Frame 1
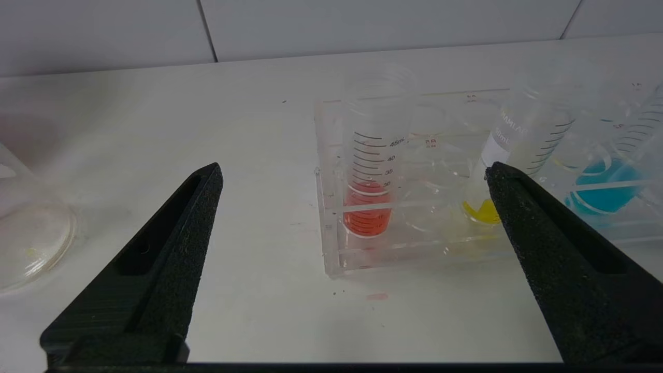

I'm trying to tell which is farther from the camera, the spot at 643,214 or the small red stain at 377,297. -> the spot at 643,214
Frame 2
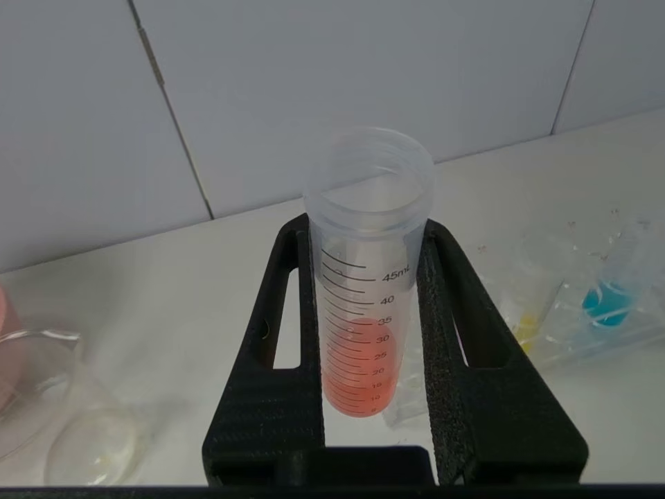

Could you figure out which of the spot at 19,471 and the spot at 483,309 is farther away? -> the spot at 19,471
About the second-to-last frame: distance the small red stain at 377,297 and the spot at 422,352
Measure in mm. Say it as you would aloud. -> thirty-nine millimetres
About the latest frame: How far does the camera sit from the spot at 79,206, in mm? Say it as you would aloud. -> four hundred twenty-six millimetres
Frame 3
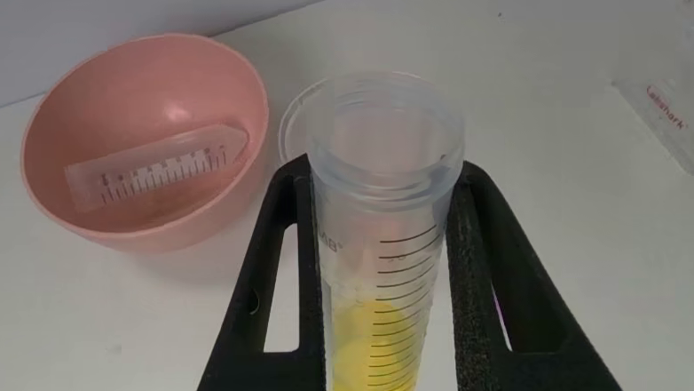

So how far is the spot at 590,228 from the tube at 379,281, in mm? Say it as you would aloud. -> two hundred eighty-six millimetres
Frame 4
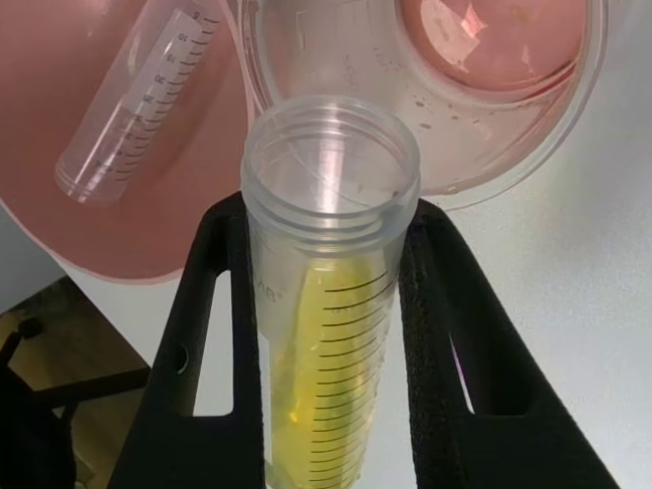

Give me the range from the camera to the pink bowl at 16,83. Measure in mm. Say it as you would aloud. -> two hundred seventy-six millimetres
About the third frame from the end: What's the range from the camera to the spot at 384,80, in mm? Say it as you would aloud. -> four hundred sixteen millimetres
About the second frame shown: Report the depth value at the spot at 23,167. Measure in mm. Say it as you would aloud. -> three hundred eighty-one millimetres
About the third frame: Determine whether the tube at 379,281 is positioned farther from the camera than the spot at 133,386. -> no
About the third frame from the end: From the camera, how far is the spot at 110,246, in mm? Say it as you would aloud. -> four hundred sixty-two millimetres
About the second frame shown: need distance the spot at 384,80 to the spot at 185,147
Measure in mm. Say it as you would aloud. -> one hundred ninety-five millimetres
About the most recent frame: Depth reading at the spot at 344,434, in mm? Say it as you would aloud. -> one hundred forty-six millimetres
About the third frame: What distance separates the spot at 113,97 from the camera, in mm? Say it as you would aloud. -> three hundred eighty-nine millimetres
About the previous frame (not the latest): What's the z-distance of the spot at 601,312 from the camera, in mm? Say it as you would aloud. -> three hundred forty-one millimetres
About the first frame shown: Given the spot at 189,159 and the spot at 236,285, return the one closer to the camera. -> the spot at 236,285
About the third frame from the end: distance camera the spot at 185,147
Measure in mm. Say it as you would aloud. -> four hundred eleven millimetres
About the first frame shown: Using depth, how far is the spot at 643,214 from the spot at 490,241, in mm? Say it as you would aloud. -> one hundred twenty-one millimetres
